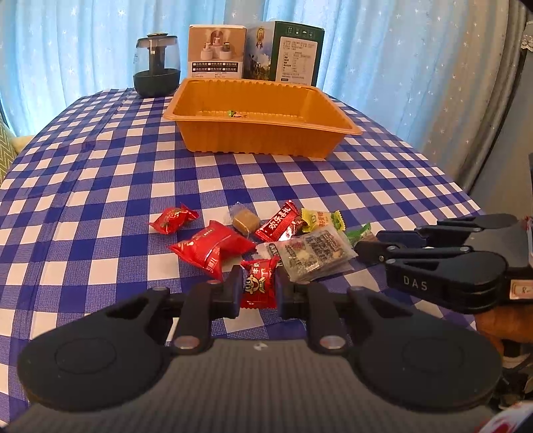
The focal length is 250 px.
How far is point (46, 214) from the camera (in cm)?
21.2
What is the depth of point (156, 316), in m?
0.073
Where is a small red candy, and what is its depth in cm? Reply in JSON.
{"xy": [259, 287], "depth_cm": 13.4}
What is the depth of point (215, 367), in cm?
5.0
